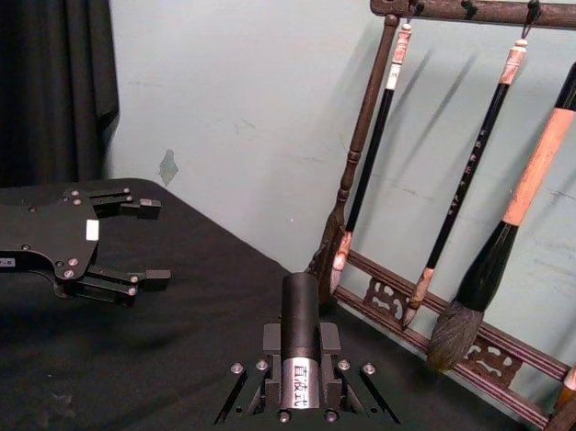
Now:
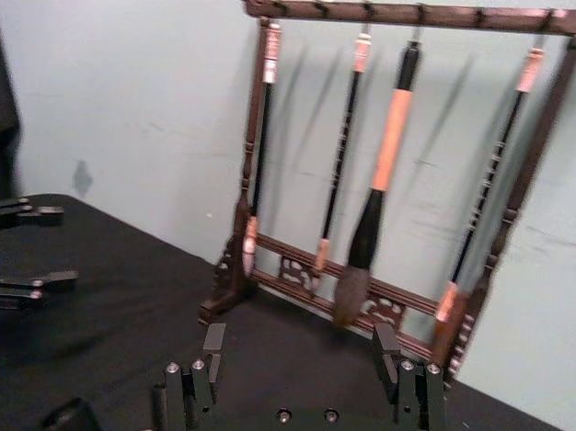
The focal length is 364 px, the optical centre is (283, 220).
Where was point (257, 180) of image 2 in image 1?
[358, 193]
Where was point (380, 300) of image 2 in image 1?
[488, 348]
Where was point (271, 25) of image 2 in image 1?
[404, 25]
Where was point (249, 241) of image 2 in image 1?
[340, 257]
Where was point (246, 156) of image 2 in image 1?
[347, 166]
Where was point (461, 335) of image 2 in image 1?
out of view
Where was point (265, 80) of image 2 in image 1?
[386, 86]
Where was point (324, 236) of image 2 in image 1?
[429, 265]
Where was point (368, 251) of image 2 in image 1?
[486, 292]
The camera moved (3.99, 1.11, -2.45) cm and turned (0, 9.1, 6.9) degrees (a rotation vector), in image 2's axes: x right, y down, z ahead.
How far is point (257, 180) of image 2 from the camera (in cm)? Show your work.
Same point in image 1: (358, 193)
Lens distortion: small
With the camera's turn undone = (358, 193) rotated by (0, -9.1, -6.9) degrees = (296, 188)
Shift in x = 296 − 257 = 39 px
Pixels from centre = 296 − 283 = 13 px
Depth = (focal length × move right − pixels from centre × move ahead) / shift = (364 × 3.99 − 13 × (-2.45)) / 39 = (1452.36 − (-31.85)) / 39 = 1484.21 / 39 = 38.1 cm
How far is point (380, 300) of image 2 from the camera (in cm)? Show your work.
Same point in image 1: (488, 348)
Lens distortion: small
With the camera's turn undone = (488, 348) rotated by (0, -9.1, -6.9) degrees = (430, 318)
Shift in x = 430 − 380 = 50 px
Pixels from centre = 430 − 283 = 147 px
Depth = (focal length × move right − pixels from centre × move ahead) / shift = (364 × 3.99 − 147 × (-2.45)) / 50 = (1452.36 − (-360.15)) / 50 = 1812.51 / 50 = 36.3 cm
